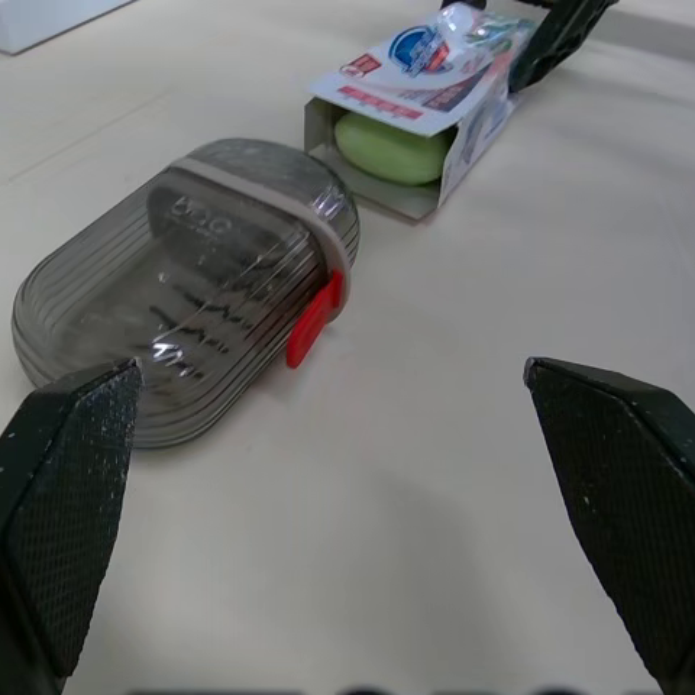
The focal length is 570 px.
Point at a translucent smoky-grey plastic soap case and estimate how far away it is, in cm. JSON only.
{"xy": [275, 228], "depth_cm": 16.3}
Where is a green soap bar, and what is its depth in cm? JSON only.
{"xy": [394, 155], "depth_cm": 23.2}
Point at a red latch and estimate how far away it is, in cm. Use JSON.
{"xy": [313, 319], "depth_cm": 16.1}
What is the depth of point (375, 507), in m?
0.149
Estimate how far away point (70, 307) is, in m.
0.147
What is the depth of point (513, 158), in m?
0.270
